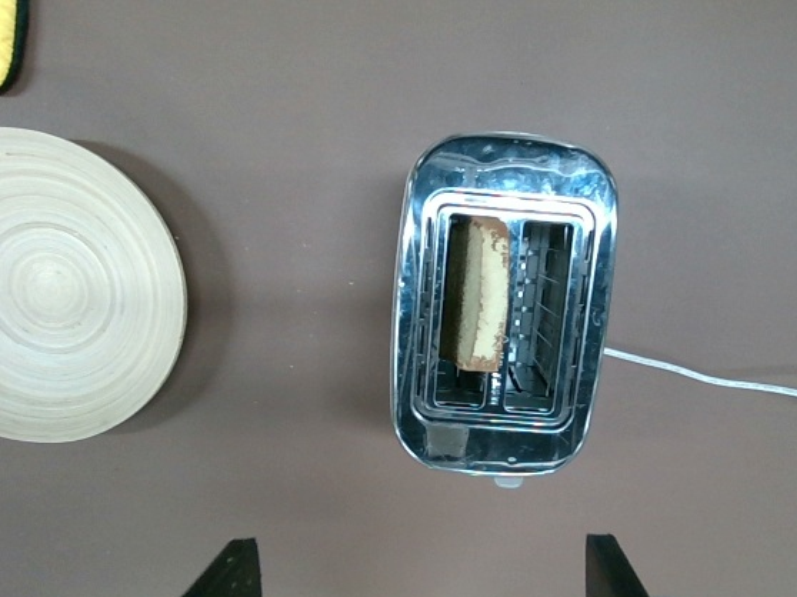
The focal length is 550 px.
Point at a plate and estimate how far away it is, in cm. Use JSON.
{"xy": [93, 293], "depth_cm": 56.2}
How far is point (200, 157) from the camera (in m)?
0.547
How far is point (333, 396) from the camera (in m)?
0.596
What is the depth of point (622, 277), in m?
0.572
